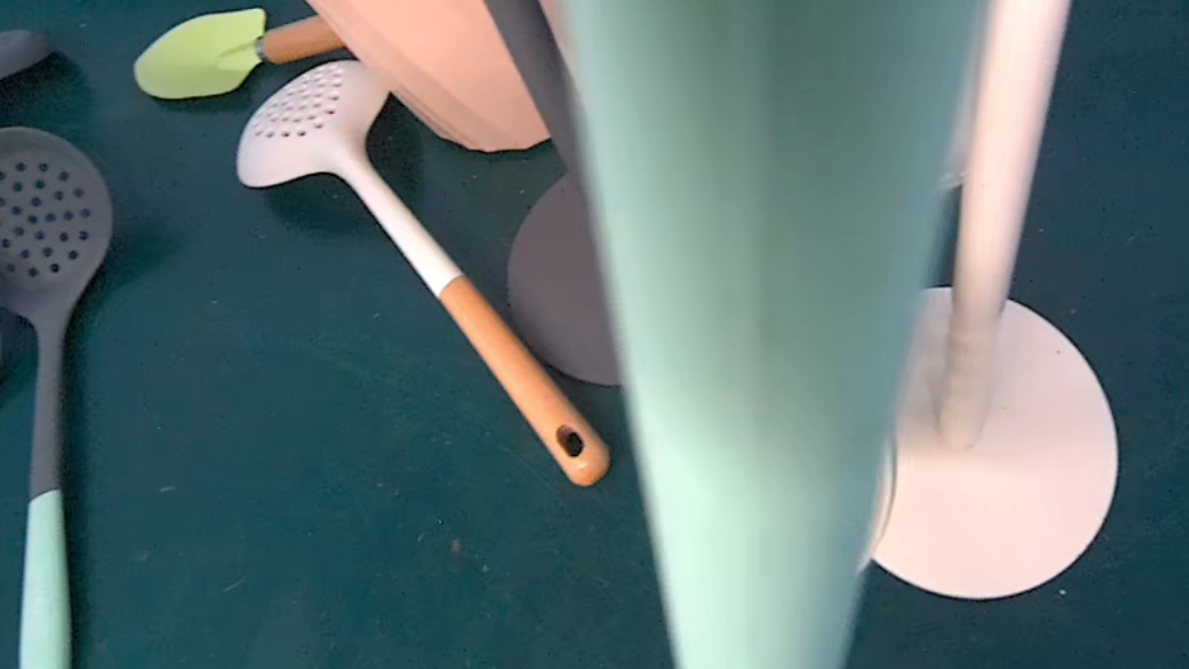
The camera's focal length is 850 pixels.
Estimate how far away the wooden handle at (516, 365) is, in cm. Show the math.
Physical span ≈ 12.6 cm
Edges: (453, 278), (599, 478)
Span in pixels = √((599 - 453)² + (478 - 278)²) = 248 px
Distance = focal length · physical span / span in pixels = 850 · 12.6 / 248 = 43.2 cm
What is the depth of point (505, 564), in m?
0.407
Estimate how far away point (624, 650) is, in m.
0.381
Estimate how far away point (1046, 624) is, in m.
0.363
